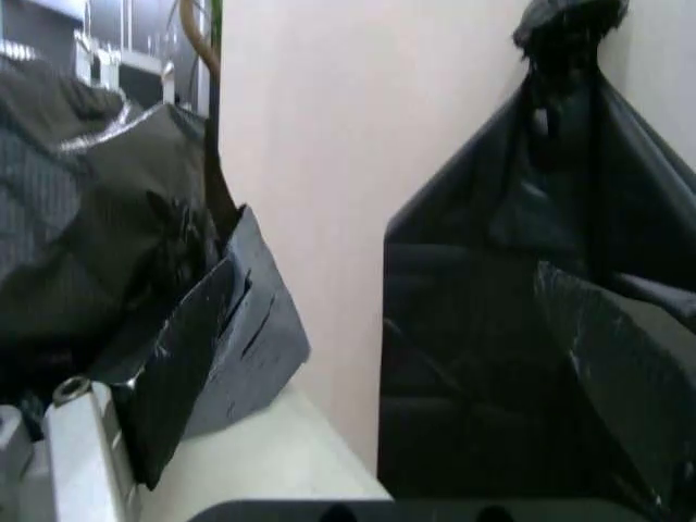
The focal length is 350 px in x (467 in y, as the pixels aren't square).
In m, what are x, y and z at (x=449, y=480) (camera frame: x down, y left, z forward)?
(0.169, -0.109, 0.366)

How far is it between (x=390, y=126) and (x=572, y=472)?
33.4 centimetres

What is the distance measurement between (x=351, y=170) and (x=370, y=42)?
0.128 m

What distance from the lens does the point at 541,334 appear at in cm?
32.0

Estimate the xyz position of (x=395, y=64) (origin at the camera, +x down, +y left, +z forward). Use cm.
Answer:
(-18.9, -6.4, 44.4)

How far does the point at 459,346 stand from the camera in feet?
1.160

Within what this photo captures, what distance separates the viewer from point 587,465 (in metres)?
0.287

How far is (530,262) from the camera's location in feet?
1.055

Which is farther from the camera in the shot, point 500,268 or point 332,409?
point 332,409

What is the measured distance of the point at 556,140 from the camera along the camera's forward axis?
0.300 m

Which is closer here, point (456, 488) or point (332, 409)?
point (456, 488)

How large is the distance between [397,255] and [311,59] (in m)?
0.318

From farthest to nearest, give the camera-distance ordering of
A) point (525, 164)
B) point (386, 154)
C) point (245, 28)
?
1. point (245, 28)
2. point (386, 154)
3. point (525, 164)

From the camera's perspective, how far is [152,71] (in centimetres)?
119.3

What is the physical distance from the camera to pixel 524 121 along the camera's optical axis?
315 millimetres

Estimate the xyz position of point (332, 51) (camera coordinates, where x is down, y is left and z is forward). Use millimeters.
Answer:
(-235, 19, 518)

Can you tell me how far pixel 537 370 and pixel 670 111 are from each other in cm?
18.6

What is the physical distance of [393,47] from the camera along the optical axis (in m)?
0.446

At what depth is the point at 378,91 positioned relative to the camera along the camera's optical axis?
18.19 inches

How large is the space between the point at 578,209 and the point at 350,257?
0.279 metres

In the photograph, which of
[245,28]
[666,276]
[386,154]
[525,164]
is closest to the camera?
[666,276]

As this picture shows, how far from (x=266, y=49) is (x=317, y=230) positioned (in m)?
0.277
